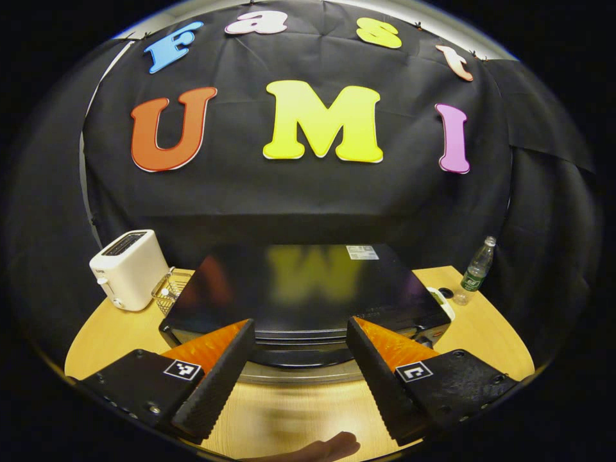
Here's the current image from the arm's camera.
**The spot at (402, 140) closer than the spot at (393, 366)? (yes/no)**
no

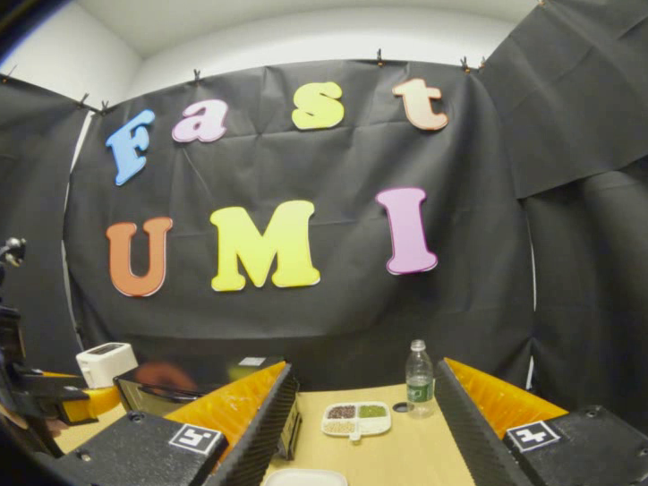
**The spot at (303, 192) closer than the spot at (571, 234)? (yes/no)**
no

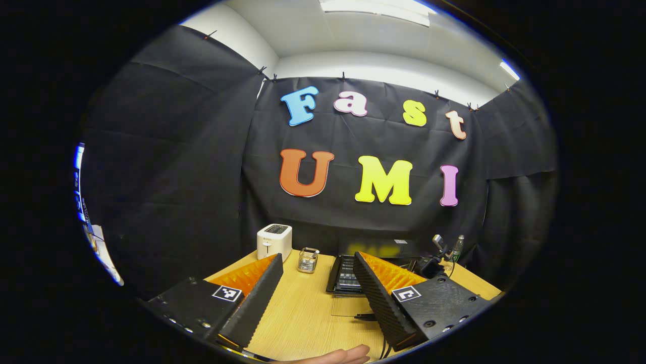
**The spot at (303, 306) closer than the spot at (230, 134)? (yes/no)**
yes

